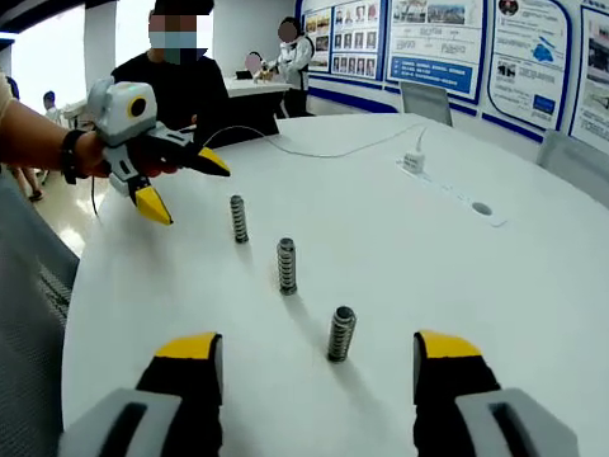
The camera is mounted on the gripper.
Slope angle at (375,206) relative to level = 0°
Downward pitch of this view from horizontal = 35°
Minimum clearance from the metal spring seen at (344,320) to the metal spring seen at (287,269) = 7.5 cm
